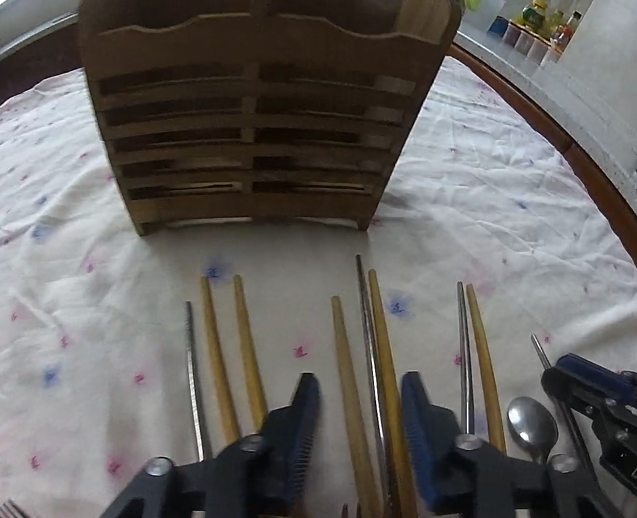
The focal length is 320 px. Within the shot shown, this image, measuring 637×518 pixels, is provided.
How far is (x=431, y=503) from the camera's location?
59mm

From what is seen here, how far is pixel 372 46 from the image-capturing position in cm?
10.3

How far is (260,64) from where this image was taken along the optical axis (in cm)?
10.6

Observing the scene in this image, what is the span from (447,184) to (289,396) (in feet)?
0.639

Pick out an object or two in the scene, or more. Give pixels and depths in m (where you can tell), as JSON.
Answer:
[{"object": "wooden chopstick", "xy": [350, 371], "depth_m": 0.139}, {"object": "flowered tablecloth", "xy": [41, 203]}, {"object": "metal spoon", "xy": [533, 426], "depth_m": 0.126}, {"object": "metal chopstick", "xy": [366, 319], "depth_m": 0.156}, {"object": "wooden utensil holder", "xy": [261, 114], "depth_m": 0.125}]

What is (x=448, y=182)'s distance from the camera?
23.7 cm

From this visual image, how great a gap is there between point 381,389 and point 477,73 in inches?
26.41

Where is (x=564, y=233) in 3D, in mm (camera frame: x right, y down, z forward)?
(224, -32, 235)

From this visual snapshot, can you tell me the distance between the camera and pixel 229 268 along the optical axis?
16.2cm

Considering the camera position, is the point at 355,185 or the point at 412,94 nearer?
the point at 412,94

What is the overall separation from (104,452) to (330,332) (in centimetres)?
12.2

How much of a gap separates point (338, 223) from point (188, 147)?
3.82 inches

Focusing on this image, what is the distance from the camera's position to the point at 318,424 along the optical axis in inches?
4.83

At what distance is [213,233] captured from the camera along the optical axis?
0.173 meters

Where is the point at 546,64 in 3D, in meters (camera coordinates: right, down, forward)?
(0.610, -0.591, 0.621)

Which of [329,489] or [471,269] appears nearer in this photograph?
[329,489]

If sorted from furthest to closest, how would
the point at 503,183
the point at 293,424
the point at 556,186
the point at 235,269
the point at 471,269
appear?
the point at 556,186 → the point at 503,183 → the point at 471,269 → the point at 235,269 → the point at 293,424

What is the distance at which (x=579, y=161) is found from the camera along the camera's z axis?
36.4cm
